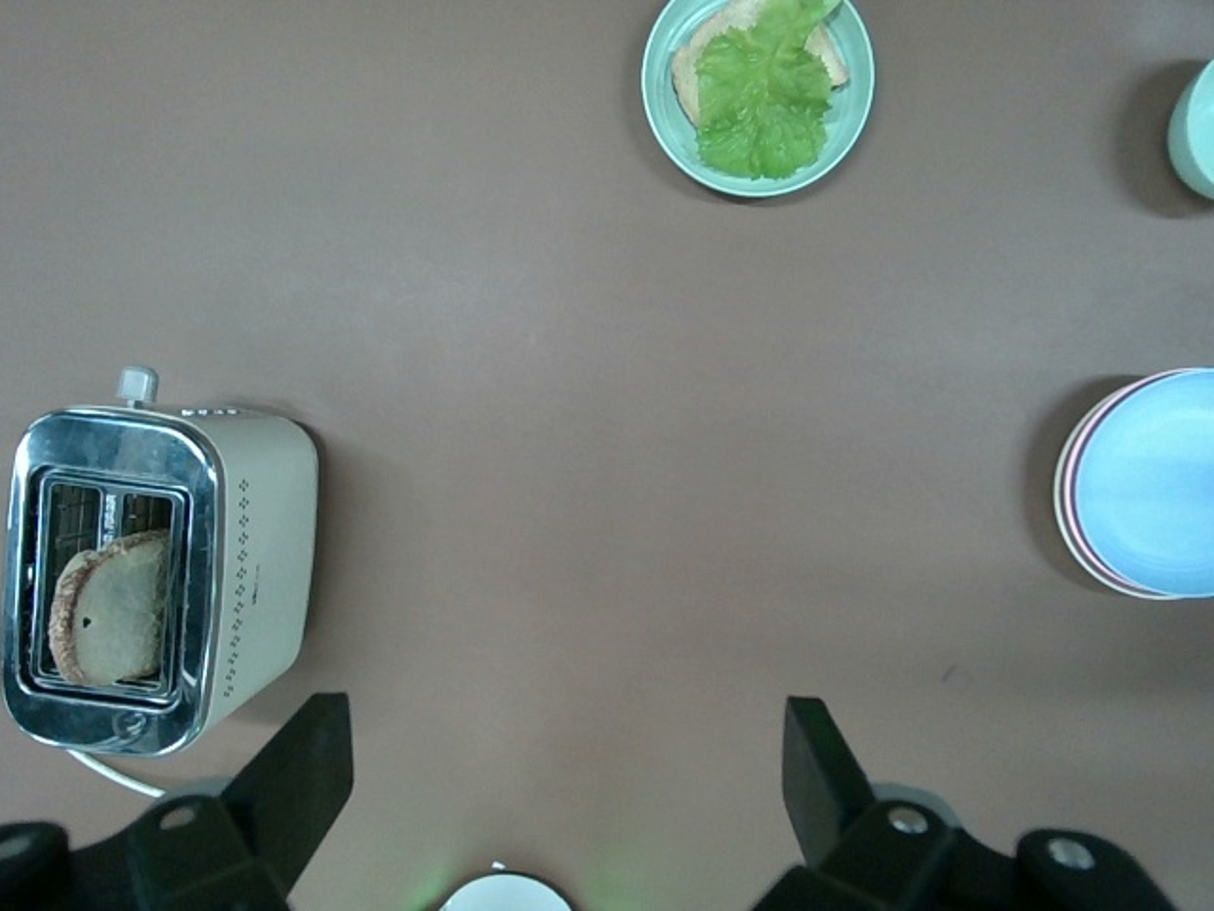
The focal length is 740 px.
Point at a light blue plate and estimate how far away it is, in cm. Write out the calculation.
Pixel: (1144, 475)
Edges: (1143, 388), (1143, 585)
Size in the image = 585 - 388 = 197 px
True size ≈ 17.5 cm
Distance = focal length · true size / size in the image = 740 · 17.5 / 197 = 65.7 cm
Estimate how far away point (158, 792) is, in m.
0.697
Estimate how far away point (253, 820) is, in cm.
11.5
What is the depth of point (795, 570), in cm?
67.5
